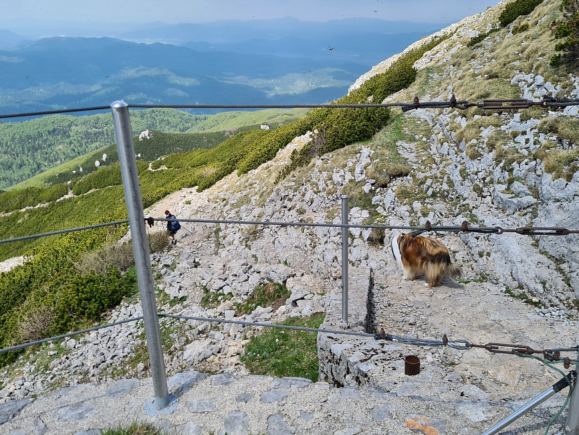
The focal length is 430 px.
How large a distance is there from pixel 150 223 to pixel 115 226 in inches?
542

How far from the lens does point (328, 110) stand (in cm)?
1807

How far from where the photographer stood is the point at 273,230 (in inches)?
479

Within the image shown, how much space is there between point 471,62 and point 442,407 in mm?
17436

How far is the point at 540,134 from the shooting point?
10039mm

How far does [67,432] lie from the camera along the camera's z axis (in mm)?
3354

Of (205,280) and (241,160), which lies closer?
(205,280)

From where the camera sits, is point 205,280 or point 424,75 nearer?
point 205,280

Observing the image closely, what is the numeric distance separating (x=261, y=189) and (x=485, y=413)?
41.1 ft

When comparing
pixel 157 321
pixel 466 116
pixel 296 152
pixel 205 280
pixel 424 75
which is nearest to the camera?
pixel 157 321

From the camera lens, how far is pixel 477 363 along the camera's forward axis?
5094 mm

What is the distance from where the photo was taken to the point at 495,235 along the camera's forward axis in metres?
8.48

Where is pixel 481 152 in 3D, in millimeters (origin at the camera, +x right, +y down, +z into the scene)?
(4838, -1630, 10909)

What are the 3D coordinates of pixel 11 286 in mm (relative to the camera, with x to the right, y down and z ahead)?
(-8612, 2117, 13460)

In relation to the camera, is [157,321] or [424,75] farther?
[424,75]

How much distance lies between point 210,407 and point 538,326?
5487 millimetres

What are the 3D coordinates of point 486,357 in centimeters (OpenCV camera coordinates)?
(233, 166, 521)

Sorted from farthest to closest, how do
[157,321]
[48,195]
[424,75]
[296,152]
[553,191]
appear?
[48,195] → [424,75] → [296,152] → [553,191] → [157,321]

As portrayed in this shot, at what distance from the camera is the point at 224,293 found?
968cm

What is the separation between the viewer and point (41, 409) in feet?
12.1

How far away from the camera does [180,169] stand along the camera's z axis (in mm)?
28311

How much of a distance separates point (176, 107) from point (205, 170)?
19.6 metres

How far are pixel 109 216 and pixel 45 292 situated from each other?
825cm
